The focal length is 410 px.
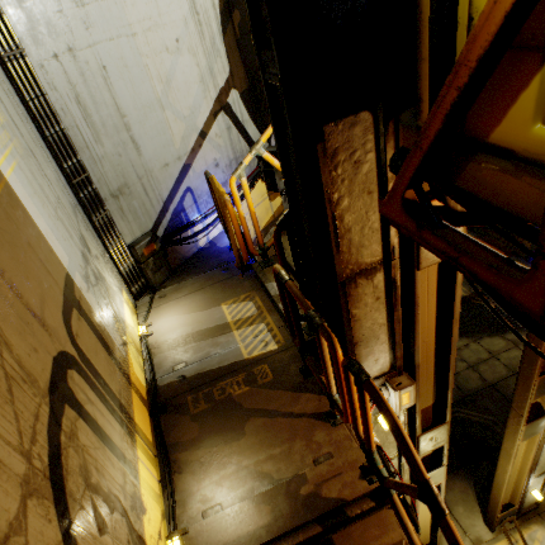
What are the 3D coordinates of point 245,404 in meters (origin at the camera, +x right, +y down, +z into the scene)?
(-0.30, 1.47, 4.32)

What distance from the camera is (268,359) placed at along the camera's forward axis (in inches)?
190

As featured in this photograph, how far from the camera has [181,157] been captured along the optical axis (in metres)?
6.95

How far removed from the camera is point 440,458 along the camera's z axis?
5.42 meters

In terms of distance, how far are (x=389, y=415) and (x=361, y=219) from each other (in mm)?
1454

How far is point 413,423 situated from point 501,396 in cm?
706

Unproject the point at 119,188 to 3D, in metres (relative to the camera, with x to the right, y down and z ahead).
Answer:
(-2.24, -1.20, 6.12)

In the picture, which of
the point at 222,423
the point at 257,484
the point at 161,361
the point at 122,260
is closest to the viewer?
the point at 257,484

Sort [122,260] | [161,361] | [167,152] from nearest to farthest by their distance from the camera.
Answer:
1. [161,361]
2. [122,260]
3. [167,152]

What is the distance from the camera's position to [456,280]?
369cm

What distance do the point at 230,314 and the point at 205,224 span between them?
8.14 feet

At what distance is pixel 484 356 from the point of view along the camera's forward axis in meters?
11.3

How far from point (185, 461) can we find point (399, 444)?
8.00 feet

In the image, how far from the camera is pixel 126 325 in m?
5.28

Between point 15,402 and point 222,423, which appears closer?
point 15,402

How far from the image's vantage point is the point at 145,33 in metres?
6.12

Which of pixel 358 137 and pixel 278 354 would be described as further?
pixel 278 354

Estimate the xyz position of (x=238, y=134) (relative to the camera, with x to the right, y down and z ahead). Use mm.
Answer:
(-630, -2533, 7945)

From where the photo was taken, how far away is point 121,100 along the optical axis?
5.96 meters

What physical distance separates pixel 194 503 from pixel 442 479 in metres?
3.95

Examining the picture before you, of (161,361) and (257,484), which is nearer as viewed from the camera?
(257,484)

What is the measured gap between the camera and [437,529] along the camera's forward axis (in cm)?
661

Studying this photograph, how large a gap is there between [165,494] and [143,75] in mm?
5600
